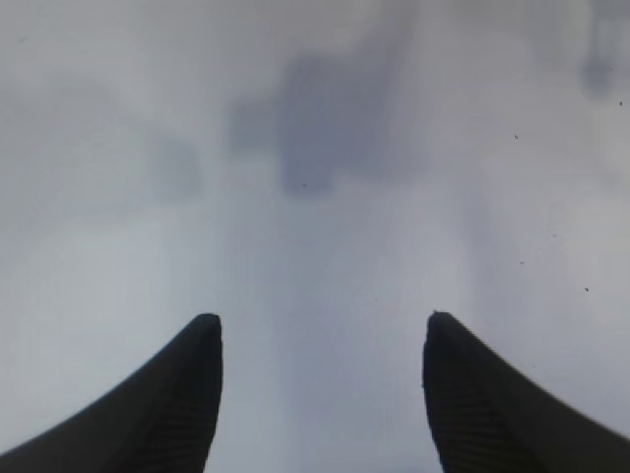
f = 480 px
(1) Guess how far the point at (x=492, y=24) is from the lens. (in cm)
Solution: 24.4 centimeters
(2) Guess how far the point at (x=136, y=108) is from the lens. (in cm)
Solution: 21.7 centimeters
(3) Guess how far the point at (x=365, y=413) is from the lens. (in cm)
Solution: 25.8 centimeters
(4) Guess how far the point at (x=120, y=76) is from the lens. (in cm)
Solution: 21.5 centimeters
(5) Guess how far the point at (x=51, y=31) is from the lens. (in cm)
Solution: 20.7 centimeters
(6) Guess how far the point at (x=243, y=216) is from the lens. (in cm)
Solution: 23.3 centimeters
